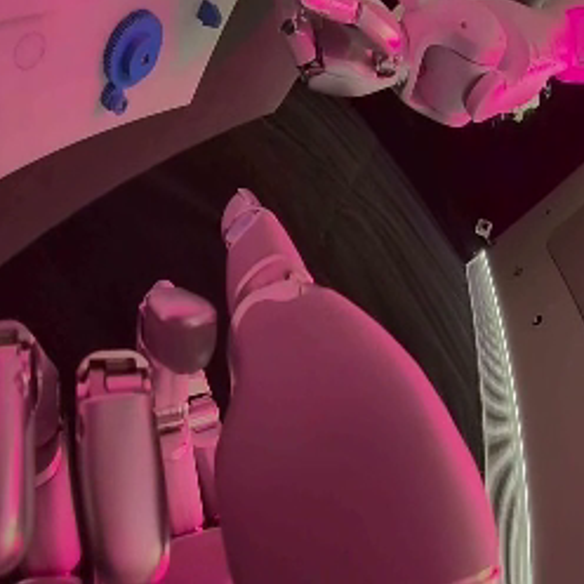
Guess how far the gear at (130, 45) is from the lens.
I'd say 0.21 m.
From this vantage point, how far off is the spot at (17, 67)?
Roughly 0.14 m from the viewpoint.
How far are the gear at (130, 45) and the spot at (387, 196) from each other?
About 2.13 m apart.
